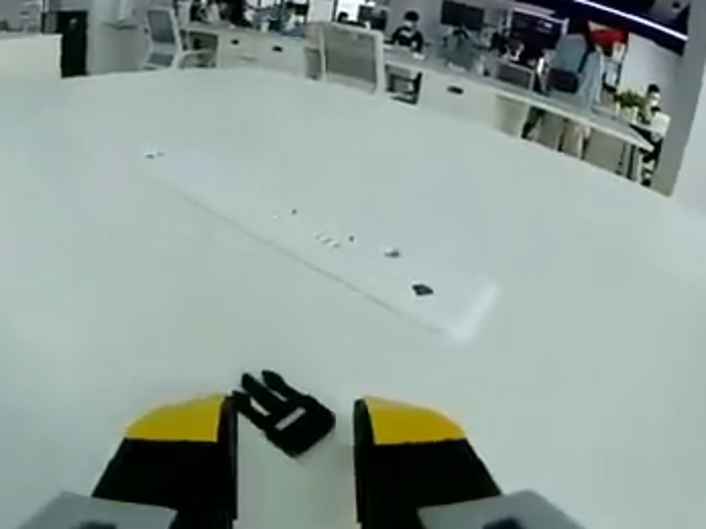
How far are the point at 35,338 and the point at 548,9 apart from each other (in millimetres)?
5497

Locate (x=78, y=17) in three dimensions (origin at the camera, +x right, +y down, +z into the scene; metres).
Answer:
(-2.871, -2.575, 3.273)

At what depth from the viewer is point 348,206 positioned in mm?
313

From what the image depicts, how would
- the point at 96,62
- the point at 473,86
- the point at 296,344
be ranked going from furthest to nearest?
1. the point at 96,62
2. the point at 473,86
3. the point at 296,344

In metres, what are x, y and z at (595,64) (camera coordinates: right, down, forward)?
(2.331, -1.760, 3.218)

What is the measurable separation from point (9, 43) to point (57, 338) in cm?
205.9

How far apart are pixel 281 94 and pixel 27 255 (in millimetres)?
572

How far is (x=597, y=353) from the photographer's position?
0.682 feet

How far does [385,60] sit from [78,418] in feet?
8.033

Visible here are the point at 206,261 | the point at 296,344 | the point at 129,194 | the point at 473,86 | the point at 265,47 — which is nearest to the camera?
the point at 296,344

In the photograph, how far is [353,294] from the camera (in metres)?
0.218

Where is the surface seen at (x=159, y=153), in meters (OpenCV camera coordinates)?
(-0.166, -0.094, 0.333)

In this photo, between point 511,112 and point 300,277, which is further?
point 511,112

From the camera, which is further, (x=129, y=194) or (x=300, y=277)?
(x=129, y=194)

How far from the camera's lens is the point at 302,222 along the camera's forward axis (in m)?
0.275

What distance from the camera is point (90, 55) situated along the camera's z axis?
3464 millimetres

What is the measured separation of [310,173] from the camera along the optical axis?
1.174 feet

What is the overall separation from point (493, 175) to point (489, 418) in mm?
365

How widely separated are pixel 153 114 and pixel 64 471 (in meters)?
0.438

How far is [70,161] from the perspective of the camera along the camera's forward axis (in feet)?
0.936

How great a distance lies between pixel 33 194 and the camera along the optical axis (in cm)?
22.8

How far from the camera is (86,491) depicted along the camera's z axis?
96 mm

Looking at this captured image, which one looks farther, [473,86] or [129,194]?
[473,86]
